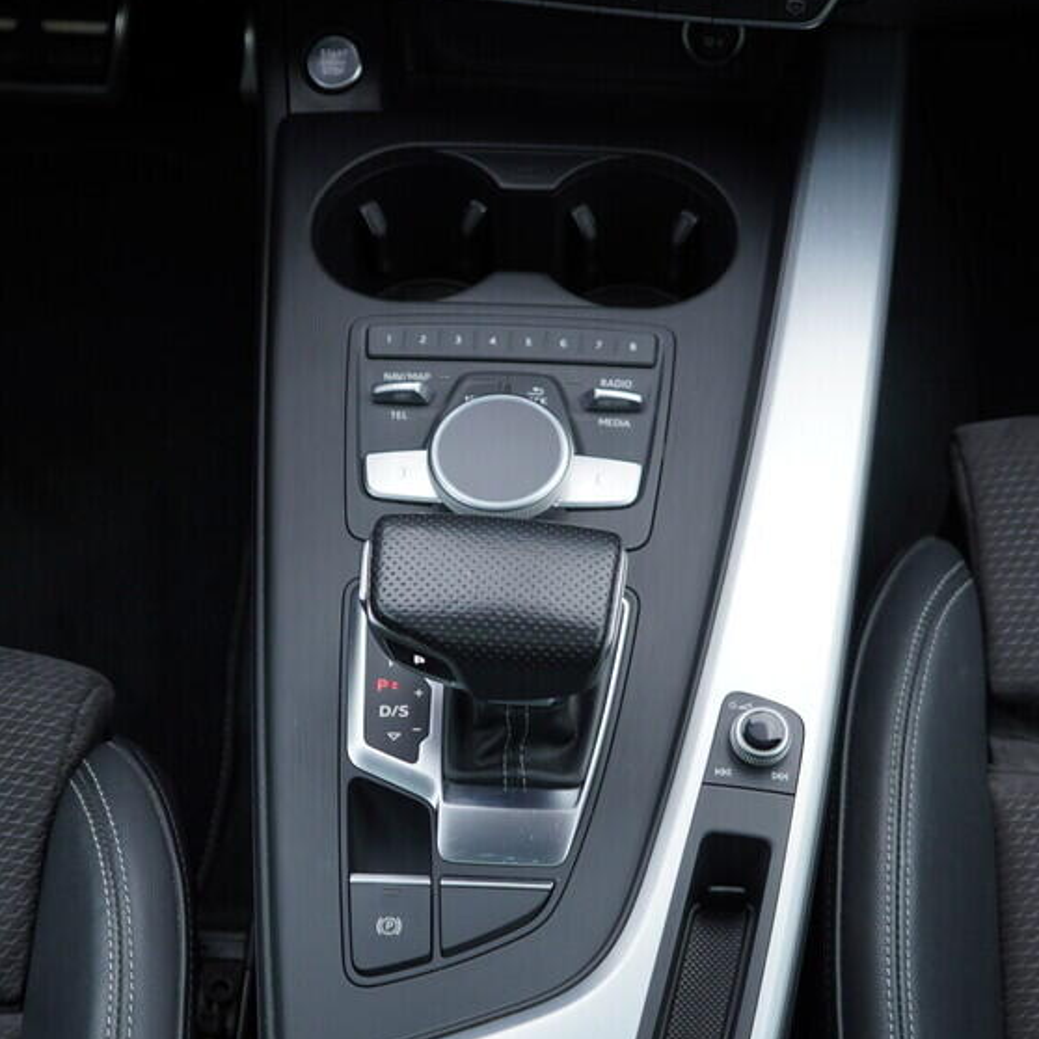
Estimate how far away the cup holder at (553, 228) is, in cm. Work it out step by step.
Edges: (311, 220), (735, 233)
Physical size ≈ 21.2 cm
Size in pixels = sqrt((735 - 311)^2 + (233 - 220)^2) = 424 px
Focal length ≈ 1910 px
Depth = focal length * physical size / size in pixels = 1910 * 21.2 / 424 = 95.5 cm
